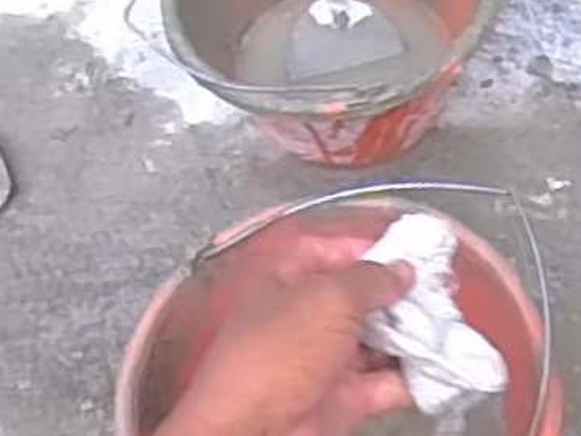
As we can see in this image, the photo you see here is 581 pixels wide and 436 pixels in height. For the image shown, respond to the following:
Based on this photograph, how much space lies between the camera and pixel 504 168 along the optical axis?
2.618 feet

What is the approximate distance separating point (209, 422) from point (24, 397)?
0.427 metres

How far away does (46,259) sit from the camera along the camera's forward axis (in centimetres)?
80.9

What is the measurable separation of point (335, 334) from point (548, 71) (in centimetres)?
53.0

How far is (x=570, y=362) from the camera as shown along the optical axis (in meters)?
0.687

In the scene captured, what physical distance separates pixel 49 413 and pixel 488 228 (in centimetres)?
35.8

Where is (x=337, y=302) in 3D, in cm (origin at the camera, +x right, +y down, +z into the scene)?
(1.9, 3.4, 38.4)

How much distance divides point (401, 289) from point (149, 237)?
0.414 m

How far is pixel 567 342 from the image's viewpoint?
0.697 m

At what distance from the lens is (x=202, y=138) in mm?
860

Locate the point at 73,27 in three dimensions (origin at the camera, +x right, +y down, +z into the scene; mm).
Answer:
(-209, -185, 960)

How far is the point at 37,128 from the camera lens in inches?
35.17

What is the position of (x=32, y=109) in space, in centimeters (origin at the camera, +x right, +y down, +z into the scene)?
(-23.4, -9.9, 90.9)

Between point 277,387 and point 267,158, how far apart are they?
479mm

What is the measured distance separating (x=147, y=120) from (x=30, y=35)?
0.571 feet

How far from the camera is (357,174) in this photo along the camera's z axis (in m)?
0.799

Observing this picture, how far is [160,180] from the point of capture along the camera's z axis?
0.839 m

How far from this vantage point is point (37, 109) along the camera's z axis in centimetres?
90.7
